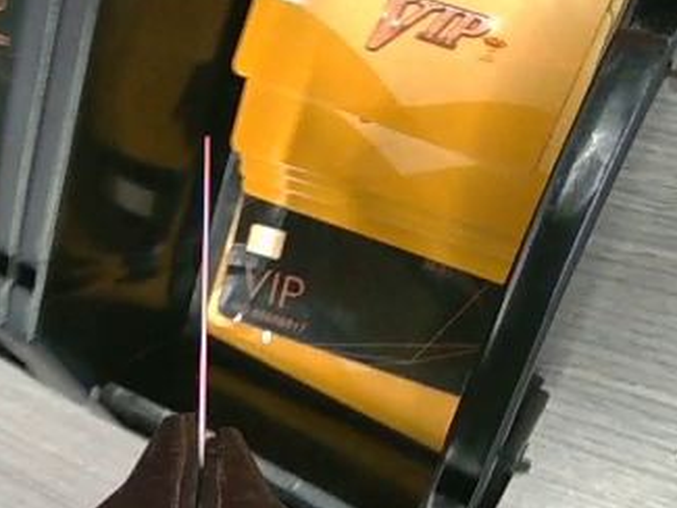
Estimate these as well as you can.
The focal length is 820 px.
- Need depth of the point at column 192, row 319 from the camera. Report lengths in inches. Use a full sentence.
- The distance between the lens and the point at column 192, row 319 is 10.4 inches.
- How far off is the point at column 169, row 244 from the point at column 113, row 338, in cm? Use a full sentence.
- Measured in 3D, the distance from the point at column 113, row 338 to the point at column 169, row 244 is 3.3 centimeters.
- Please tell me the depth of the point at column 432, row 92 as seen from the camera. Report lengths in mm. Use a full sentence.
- In this image, the depth of the point at column 432, row 92 is roughly 212 millimeters.
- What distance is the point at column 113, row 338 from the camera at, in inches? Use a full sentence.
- In this image, the depth of the point at column 113, row 338 is roughly 9.0 inches.
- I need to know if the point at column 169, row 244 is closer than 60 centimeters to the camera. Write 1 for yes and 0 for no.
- 1
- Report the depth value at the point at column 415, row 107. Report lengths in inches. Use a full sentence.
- The point at column 415, row 107 has a depth from the camera of 8.4 inches.
